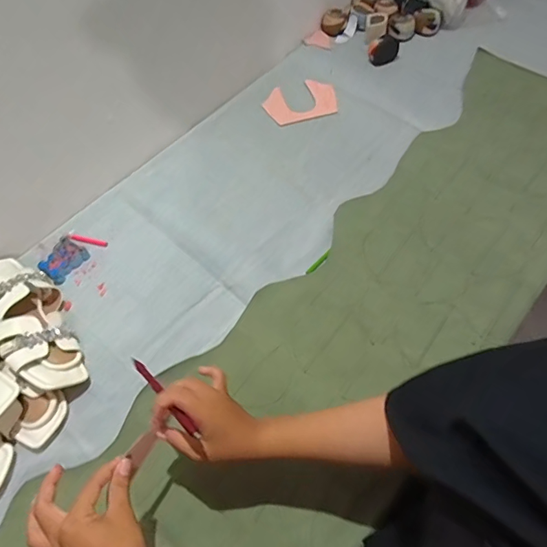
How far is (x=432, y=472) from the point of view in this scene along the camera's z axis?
25.9 cm

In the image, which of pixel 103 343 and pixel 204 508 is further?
pixel 103 343

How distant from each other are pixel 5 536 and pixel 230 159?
2.160ft

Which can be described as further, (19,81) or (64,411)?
(19,81)

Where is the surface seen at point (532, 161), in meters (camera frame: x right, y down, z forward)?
(0.464, -0.200, 0.780)

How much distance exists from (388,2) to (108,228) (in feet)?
2.656

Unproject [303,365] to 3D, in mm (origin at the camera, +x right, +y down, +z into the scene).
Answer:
(42, 130, 614)

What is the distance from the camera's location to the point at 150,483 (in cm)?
55.1

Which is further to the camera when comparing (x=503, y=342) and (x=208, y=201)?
(x=208, y=201)

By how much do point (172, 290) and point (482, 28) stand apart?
92.3 centimetres

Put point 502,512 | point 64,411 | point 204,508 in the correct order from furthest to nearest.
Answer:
1. point 64,411
2. point 204,508
3. point 502,512

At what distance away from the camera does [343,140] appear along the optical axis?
2.707ft

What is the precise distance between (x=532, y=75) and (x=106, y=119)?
82.4cm

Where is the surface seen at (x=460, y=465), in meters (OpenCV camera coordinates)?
(0.105, 0.108, 0.246)

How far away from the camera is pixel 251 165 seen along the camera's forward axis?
0.810 m

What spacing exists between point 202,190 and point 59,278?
28.3cm

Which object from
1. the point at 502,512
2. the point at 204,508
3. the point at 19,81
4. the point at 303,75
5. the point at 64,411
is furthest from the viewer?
the point at 303,75

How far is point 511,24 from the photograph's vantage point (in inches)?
40.15

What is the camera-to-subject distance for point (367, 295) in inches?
26.14

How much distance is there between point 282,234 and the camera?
0.732m

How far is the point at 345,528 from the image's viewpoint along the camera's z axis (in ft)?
1.676

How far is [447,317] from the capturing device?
0.640 m

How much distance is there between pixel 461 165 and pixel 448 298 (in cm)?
27.5
